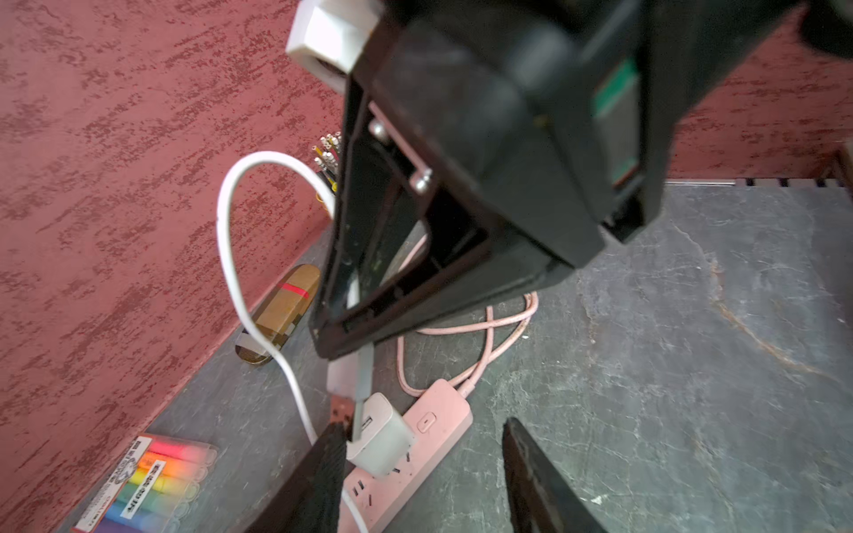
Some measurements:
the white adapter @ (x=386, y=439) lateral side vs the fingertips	left
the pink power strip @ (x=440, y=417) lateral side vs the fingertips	right
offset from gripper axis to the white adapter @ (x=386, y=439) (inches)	left: 1.1, down: 5.0
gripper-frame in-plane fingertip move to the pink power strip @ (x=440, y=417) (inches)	right: 0.6, down: 6.0
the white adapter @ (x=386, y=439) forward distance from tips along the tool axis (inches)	3.4
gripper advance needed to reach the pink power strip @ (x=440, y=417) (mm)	123
